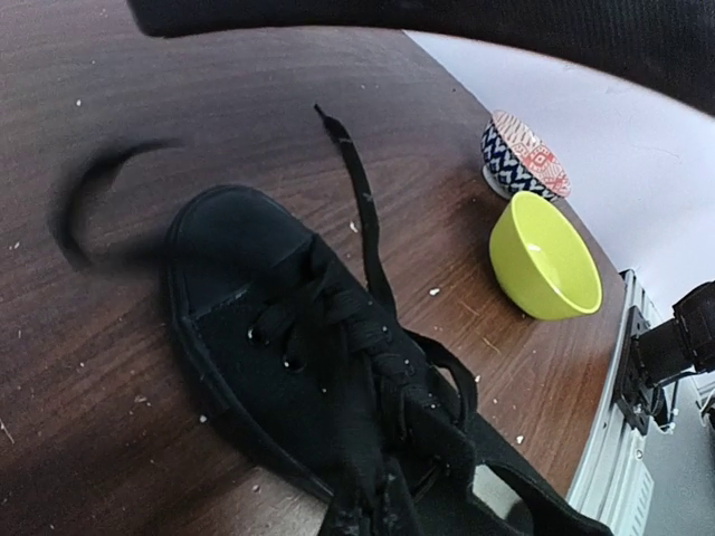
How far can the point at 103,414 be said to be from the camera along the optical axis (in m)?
0.120

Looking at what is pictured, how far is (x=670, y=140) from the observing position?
405 millimetres

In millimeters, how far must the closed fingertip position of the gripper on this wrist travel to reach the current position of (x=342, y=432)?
36

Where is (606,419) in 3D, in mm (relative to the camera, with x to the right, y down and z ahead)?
(222, 129, 285)

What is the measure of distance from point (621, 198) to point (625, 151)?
0.075 metres

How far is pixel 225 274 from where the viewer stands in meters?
0.138

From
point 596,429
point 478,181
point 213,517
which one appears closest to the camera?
point 213,517

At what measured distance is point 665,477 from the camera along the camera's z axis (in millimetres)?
294

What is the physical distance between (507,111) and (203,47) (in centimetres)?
45.8

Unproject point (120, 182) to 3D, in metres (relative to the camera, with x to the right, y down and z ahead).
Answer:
(-0.135, -0.053, 0.171)

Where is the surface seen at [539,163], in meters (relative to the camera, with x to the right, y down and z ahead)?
(0.200, -0.135, 0.393)

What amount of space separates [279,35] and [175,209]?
26.8 cm

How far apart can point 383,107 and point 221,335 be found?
0.298 meters

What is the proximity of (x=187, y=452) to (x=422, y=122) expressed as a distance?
365 mm

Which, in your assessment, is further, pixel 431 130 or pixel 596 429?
pixel 431 130

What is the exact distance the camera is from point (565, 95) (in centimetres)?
47.2

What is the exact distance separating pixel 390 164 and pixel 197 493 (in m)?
0.267

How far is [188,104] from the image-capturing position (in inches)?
8.76

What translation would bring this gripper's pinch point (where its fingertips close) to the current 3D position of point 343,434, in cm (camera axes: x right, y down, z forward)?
(-1.0, 0.3, 3.5)

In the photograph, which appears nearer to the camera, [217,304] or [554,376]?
[217,304]

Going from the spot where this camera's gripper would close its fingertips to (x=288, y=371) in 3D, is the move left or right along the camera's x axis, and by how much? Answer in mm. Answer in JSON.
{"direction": "left", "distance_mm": 30}

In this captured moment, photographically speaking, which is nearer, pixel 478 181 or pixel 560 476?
pixel 560 476

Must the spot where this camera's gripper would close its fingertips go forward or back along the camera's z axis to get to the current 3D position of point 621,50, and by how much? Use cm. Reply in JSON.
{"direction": "back", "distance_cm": 5.6}

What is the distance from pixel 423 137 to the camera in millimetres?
354

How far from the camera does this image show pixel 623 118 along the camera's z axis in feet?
1.433

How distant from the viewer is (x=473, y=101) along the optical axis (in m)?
0.501

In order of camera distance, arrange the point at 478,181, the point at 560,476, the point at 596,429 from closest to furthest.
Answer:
the point at 560,476, the point at 596,429, the point at 478,181
